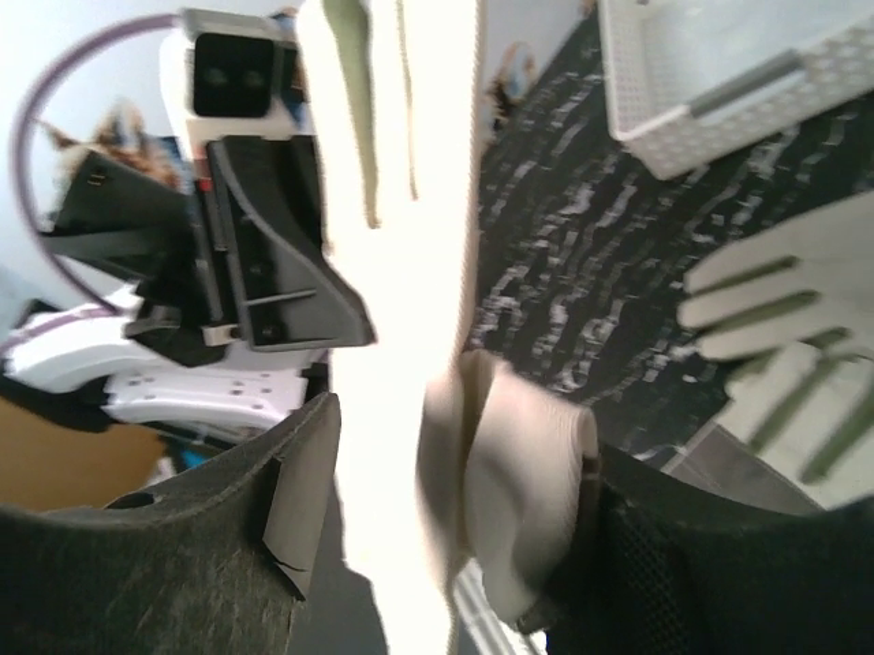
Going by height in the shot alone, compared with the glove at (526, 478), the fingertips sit higher.
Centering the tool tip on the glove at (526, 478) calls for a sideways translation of 1.9 cm to the right.
